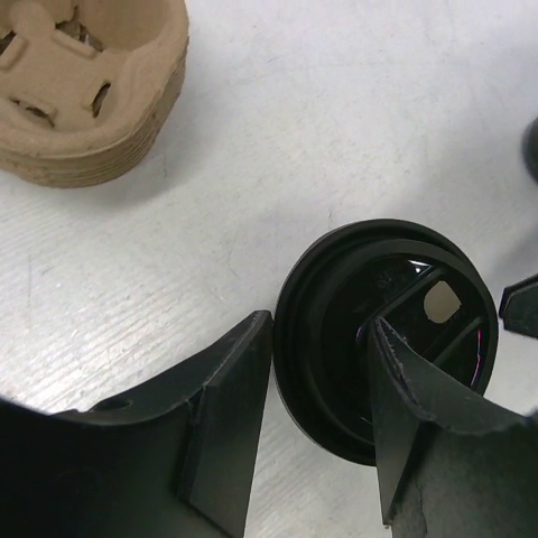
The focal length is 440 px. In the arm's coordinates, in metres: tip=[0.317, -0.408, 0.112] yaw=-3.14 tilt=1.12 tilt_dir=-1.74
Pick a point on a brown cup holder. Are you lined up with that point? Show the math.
Brown cup holder: at (80, 77)
Going straight down, the gripper lands at: (318, 324)
Error right in the picture ≈ -0.099 m
Error up in the picture ≈ 0.116 m
Picture right, in the arm's axes = (cos(yaw), sin(yaw)) = (cos(-3.14), sin(-3.14)) = (-1.000, -0.002)
Picture up, in the arm's axes = (-sin(yaw), cos(yaw)) = (0.002, -1.000)
Move = error right · picture right + error up · picture up = -0.099 · (-1.000, -0.002) + 0.116 · (0.002, -1.000) = (0.099, -0.116) m
Goal = tip + move = (0.317, -0.408) + (0.099, -0.116) = (0.416, -0.524) m
Distance to move = √(0.099² + (-0.116)²) = 0.153 m
Lined up (within 0.02 m)? 0.153 ≥ 0.02, so no
